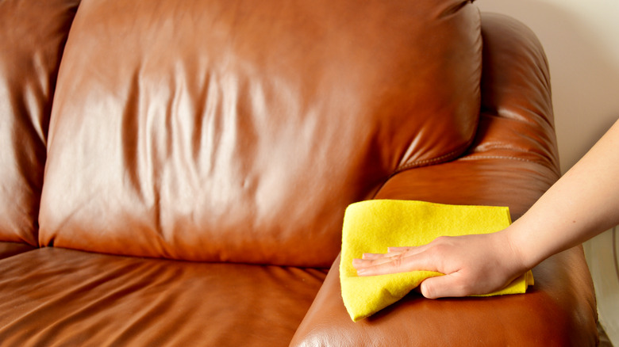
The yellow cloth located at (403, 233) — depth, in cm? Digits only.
76.6
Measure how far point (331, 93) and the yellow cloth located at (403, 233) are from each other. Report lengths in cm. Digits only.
28.2
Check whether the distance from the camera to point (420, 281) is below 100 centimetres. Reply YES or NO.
YES
